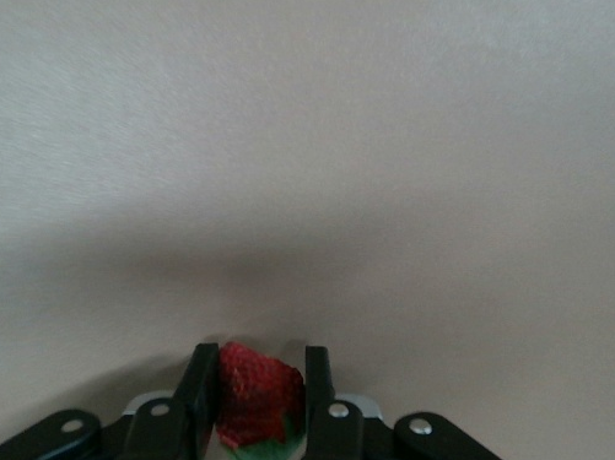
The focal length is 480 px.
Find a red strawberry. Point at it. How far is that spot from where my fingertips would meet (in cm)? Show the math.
Where the fingertips would meet: pixel (260, 373), depth ≈ 16.4 cm
Red strawberry: pixel (263, 390), depth ≈ 14.3 cm
Forward = object depth − fingertip depth = 14.3 − 16.4 = -2.1 cm
Right of the fingertips ≈ 0.2 cm
Down from the fingertips ≈ -0.3 cm
Straight-line distance = √(forward² + right² + down²) = √((-2.1)² + 0.2² + (-0.3)²) = 2.1 cm
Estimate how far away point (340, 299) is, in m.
0.179
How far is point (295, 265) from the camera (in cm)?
17.4
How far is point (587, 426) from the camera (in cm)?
21.1
